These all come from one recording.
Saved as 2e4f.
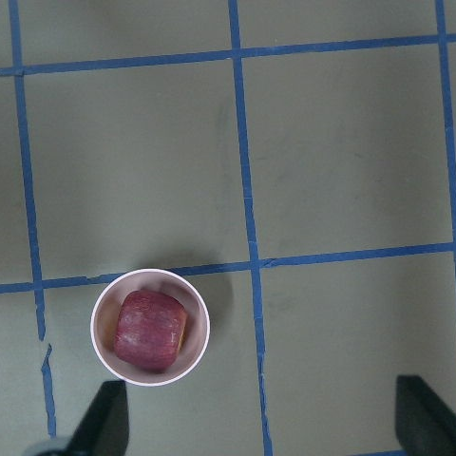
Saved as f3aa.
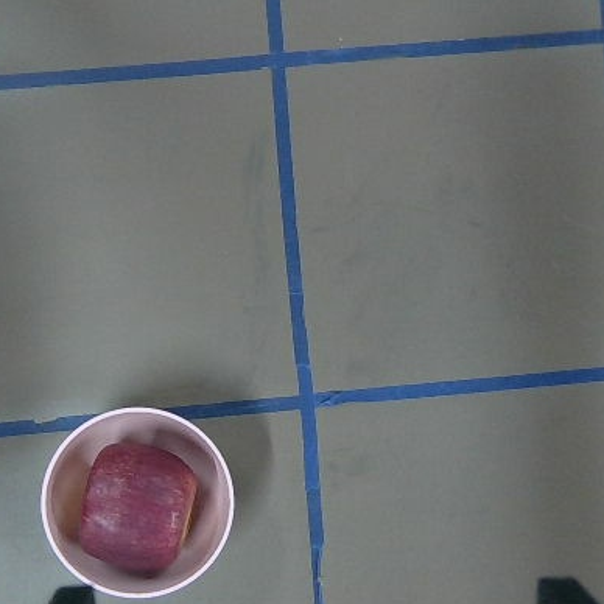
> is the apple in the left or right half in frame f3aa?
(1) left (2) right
1
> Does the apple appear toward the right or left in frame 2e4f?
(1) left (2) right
1
